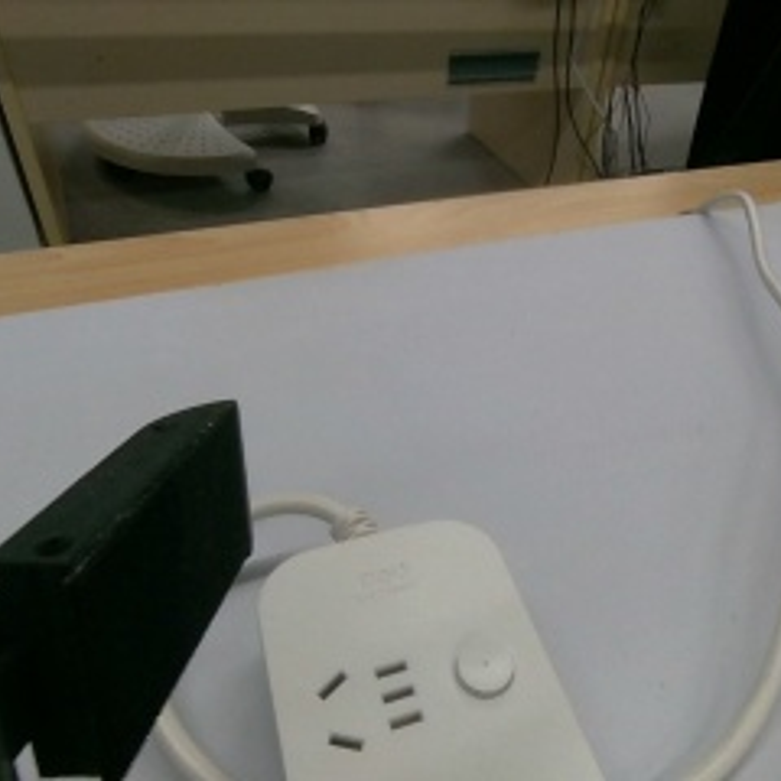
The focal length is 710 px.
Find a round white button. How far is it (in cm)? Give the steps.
Position in the image: (486, 662)
Edge pixels: (484, 636), (484, 698)
Apparent span = 698 - 636 = 62 px
Actual span ≈ 1.5 cm
Depth = focal length × actual span / apparent span = 710 × 1.5 / 62 = 17.2 cm
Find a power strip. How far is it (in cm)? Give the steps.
Position in the image: (418, 691)
Edge pixels: (265, 650), (545, 650)
Apparent span = 545 - 265 = 280 px
Actual span ≈ 6.9 cm
Depth = focal length × actual span / apparent span = 710 × 6.9 / 280 = 17.5 cm
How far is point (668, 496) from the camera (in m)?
0.278
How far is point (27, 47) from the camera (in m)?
1.138
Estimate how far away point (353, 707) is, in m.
0.164
